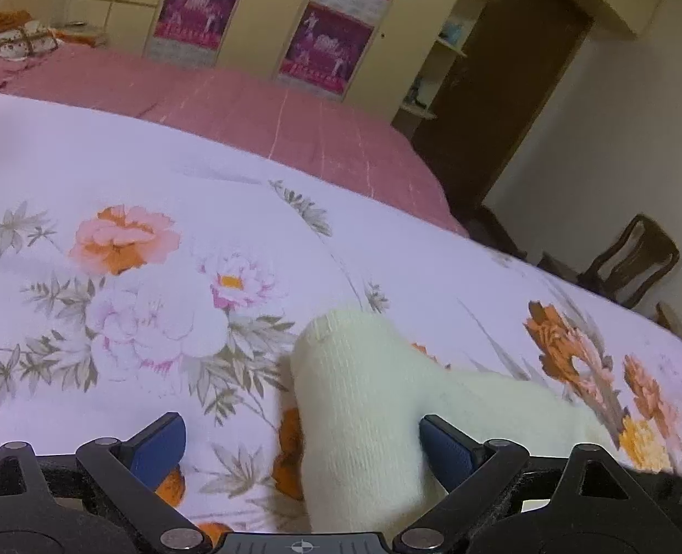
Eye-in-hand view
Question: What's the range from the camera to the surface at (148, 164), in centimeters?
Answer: 23.9 centimeters

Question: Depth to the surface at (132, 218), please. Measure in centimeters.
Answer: 19.6 centimeters

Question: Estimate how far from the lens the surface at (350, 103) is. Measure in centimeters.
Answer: 223.2 centimeters

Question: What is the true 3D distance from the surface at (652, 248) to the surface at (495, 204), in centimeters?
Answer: 159.4 centimeters

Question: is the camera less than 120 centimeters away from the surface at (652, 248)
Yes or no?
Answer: no

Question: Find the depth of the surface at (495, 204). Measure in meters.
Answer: 3.266 meters

